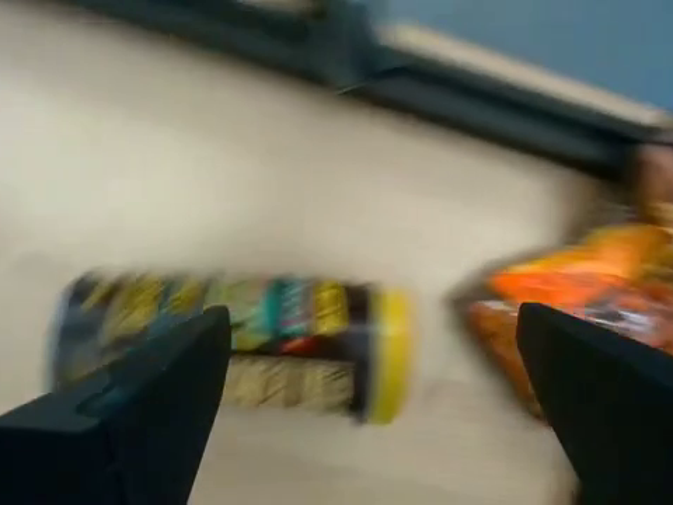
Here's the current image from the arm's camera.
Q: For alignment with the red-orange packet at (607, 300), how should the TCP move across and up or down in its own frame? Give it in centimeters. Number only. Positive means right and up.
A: 9.7, -2.3
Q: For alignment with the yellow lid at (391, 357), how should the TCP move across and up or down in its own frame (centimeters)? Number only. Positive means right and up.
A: 1.3, -3.6
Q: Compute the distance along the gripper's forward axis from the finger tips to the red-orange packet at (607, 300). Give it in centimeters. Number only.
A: 5.8
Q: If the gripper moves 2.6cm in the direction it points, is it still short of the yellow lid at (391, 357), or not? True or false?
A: True
